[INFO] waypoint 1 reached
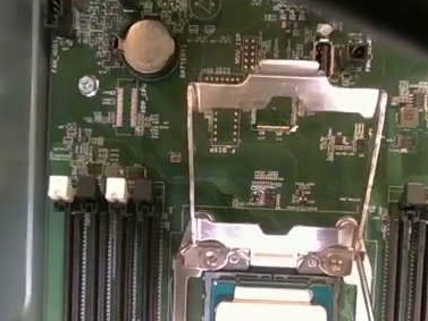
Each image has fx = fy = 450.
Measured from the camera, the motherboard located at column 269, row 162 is 17.2 centimeters away.
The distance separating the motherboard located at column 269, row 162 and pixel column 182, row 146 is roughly 3.4 centimeters.
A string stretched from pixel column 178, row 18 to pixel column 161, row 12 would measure 0.7 centimeters.
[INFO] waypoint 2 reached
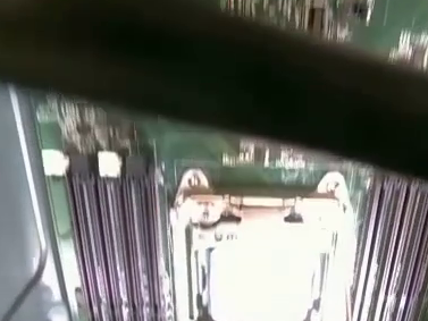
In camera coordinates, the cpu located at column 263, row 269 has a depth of 18.7 centimeters.
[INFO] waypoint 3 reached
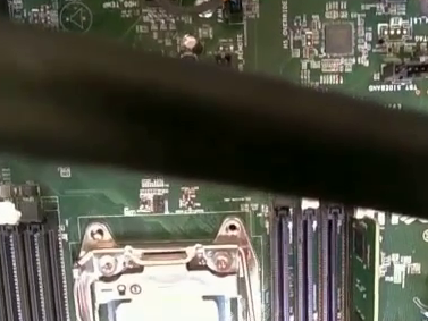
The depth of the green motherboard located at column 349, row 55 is 17.9 centimeters.
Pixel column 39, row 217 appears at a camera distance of 16.8 centimeters.
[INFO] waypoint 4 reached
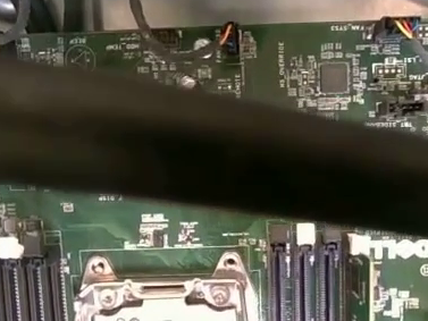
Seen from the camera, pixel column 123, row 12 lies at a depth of 20.2 centimeters.
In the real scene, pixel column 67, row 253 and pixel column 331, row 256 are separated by 10.9 centimeters, point to point.
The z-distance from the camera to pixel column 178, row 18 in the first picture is 17.9 centimeters.
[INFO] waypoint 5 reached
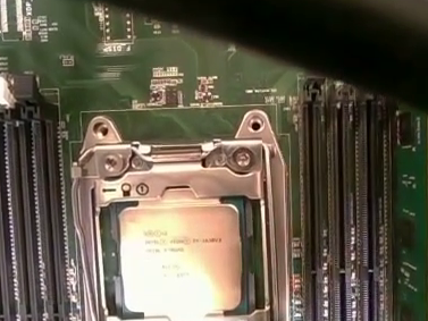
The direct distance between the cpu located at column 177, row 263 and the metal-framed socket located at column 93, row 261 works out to 3.1 centimeters.
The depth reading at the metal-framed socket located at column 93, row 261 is 16.0 centimeters.
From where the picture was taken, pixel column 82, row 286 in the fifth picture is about 16.4 centimeters away.
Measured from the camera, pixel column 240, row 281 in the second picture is 19.0 centimeters away.
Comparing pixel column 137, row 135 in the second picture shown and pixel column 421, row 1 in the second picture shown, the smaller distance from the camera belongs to pixel column 421, row 1 in the second picture shown.
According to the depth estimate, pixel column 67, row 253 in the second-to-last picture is 18.8 centimeters from the camera.
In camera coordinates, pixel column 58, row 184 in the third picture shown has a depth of 18.4 centimeters.
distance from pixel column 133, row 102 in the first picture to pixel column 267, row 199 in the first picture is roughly 6.3 centimeters
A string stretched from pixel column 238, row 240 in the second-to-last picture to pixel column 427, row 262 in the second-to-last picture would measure 8.0 centimeters.
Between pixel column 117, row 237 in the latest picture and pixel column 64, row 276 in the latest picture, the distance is 2.7 centimeters.
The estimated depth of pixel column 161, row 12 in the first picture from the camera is 17.9 centimeters.
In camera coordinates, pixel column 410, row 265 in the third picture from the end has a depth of 18.2 centimeters.
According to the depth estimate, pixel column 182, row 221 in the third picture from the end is 18.3 centimeters from the camera.
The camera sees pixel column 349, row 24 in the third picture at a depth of 17.8 centimeters.
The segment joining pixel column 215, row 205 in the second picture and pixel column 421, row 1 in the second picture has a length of 10.4 centimeters.
